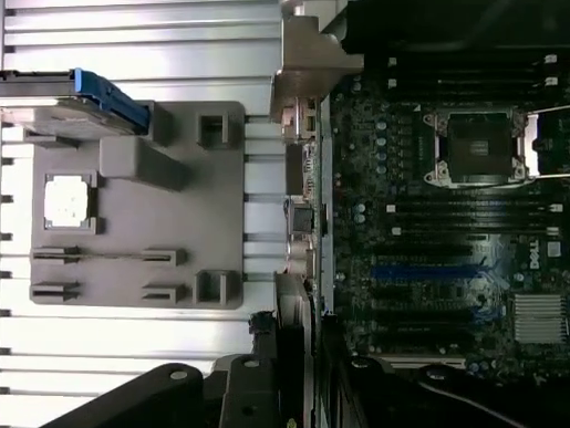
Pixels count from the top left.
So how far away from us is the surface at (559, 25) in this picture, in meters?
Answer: about 0.359 meters
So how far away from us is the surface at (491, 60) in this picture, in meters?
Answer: about 0.409 meters
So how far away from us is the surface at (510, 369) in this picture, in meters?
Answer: about 0.407 meters
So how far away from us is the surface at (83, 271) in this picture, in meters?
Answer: about 0.432 meters
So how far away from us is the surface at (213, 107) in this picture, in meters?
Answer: about 0.433 meters
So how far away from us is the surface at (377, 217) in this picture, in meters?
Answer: about 0.411 meters
